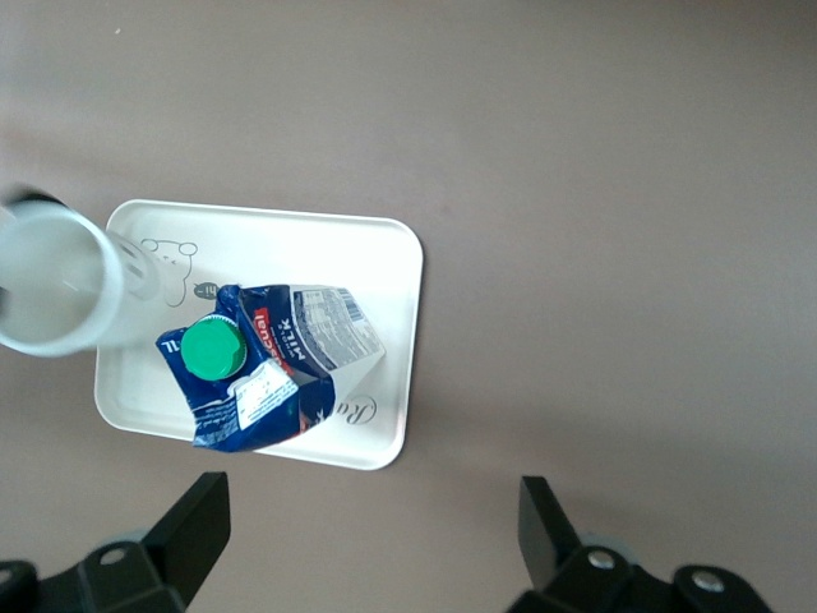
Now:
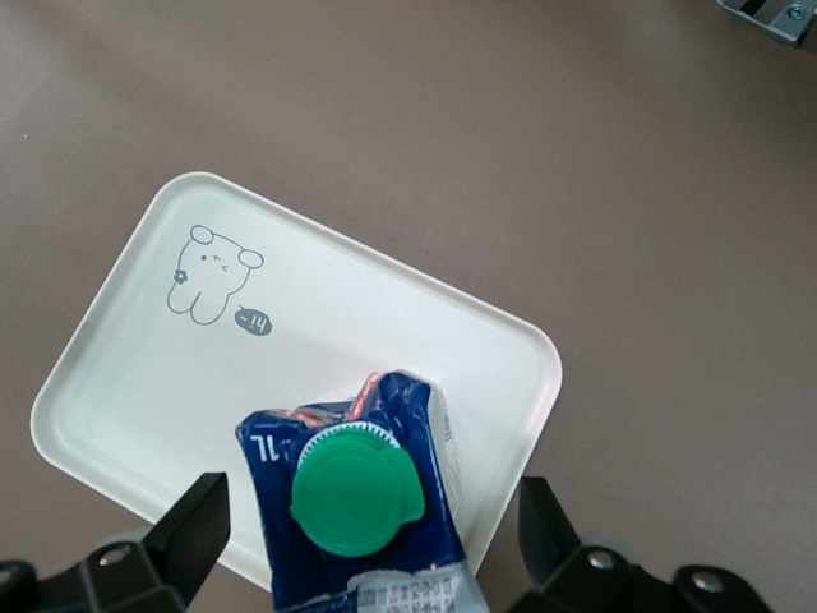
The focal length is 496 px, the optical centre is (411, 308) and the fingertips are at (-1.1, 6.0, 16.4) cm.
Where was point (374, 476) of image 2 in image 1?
[213, 337]
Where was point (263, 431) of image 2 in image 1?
[167, 338]
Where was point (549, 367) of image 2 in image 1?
[412, 243]
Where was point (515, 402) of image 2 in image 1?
[398, 277]
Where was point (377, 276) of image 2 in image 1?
[274, 225]
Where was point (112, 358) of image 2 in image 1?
[130, 350]
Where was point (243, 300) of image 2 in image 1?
[195, 279]
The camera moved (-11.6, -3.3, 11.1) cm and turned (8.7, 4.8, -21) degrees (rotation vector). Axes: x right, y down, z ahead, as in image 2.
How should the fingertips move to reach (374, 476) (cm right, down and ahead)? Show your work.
Match in image 1: (213, 337)
Lens distortion: small
Without the rotation = (213, 337) rotated by (-8.7, -4.8, 21) degrees = (151, 330)
Disparity in x = 151 − 374 = -223 px
Pixels from centre = 151 − 411 = -260 px
Depth = (focal length × move right − pixels from centre × move ahead) / disparity = (496 × (-11.6) − (-260) × 11.1) / (-223) = (-5753.6 − (-2886)) / (-223) = -2867.6 / (-223) = 12.9 cm
Right of the camera = (x − centre x) × depth / focal length = (374 − 411) × 12.9 / 496 = -1.0 cm
Down from the camera = (y − centre y) × depth / focal length = (476 − 308) × 12.9 / 496 = 4.4 cm
Offset = (right, down, depth) − fingertips = (-1.0, 4.4, 12.9) − (-1.1, 6.0, 16.4) = (0.1, -1.6, -3.5) cm
Between the fingers? no
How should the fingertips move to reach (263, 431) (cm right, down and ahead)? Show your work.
Match in image 1: (167, 338)
Lens distortion: small
Without the rotation = (167, 338) rotated by (-8.7, -4.8, 21) degrees = (104, 313)
Disparity in x = 104 − 263 = -159 px
Pixels from centre = 104 − 411 = -307 px
Depth = (focal length × move right − pixels from centre × move ahead) / disparity = (496 × (-11.6) − (-307) × 11.1) / (-159) = (-5753.6 − (-3407.7)) / (-159) = -2345.9 / (-159) = 14.8 cm
Right of the camera = (x − centre x) × depth / focal length = (263 − 411) × 14.8 / 496 = -4.4 cm
Down from the camera = (y − centre y) × depth / focal length = (431 − 308) × 14.8 / 496 = 3.7 cm
Offset = (right, down, depth) − fingertips = (-4.4, 3.7, 14.8) − (-1.1, 6.0, 16.4) = (-3.3, -2.3, -1.6) cm
Between the fingers? no
